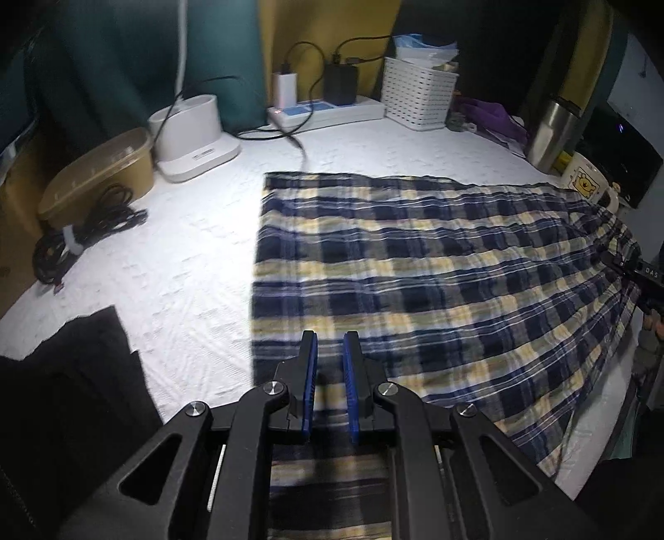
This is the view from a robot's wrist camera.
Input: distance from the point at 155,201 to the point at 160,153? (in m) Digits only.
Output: 0.076
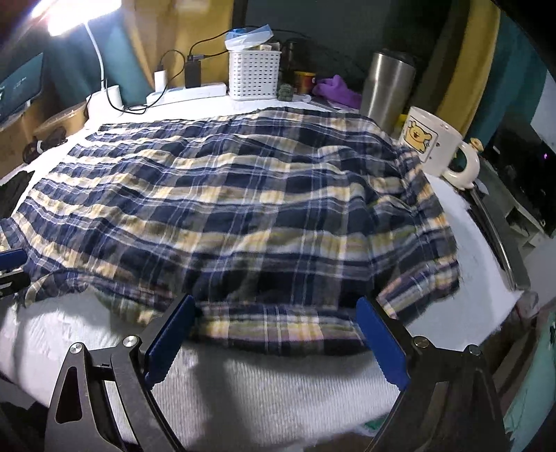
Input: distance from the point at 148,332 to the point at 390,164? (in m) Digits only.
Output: 0.204
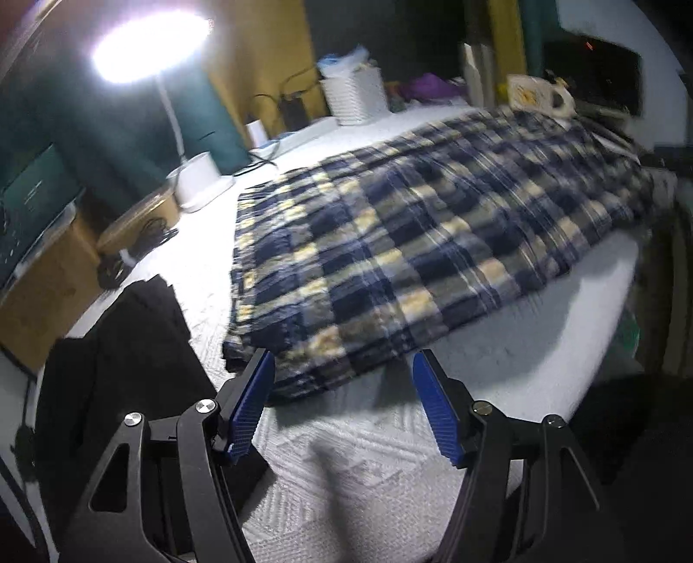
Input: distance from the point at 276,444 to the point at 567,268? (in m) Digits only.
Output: 0.199
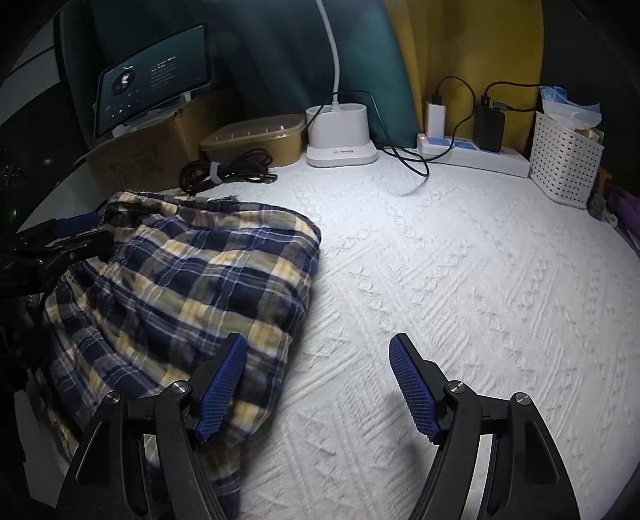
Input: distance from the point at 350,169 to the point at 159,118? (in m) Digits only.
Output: 0.283
